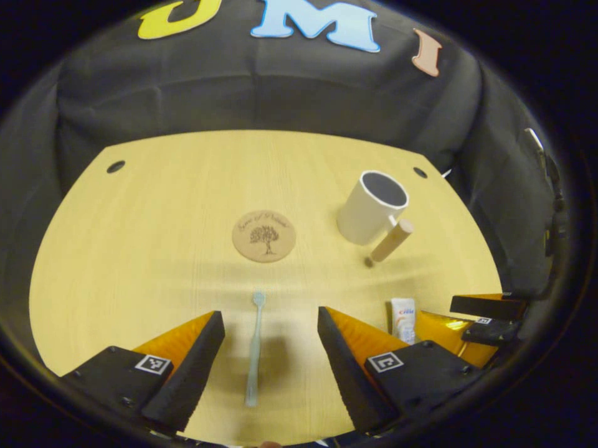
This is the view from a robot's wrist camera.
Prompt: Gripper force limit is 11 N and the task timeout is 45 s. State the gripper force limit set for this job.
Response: 11 N

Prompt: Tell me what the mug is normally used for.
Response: It is normally used for holding drinks such as coffee or tea.

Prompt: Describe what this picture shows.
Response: A wide-angle view shows gripper fingers above a light wooden table holding a toothbrush, a round coaster, a white mug and a small tube, with colourful letters on the dark backdrop behind.

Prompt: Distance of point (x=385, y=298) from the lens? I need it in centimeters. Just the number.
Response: 27.3

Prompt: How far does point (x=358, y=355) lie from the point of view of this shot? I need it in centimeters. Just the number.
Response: 8.1

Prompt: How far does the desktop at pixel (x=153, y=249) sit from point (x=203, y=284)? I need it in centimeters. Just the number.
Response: 11.3

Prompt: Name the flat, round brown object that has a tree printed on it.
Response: It looks like a drink coaster.

